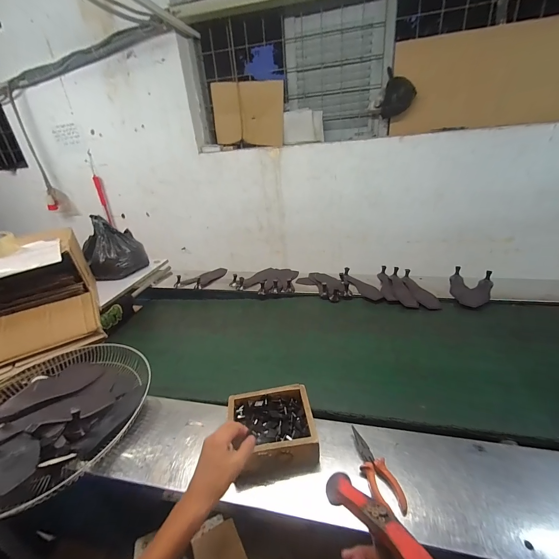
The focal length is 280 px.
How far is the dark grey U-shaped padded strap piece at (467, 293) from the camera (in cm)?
109.0
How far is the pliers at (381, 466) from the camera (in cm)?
53.8
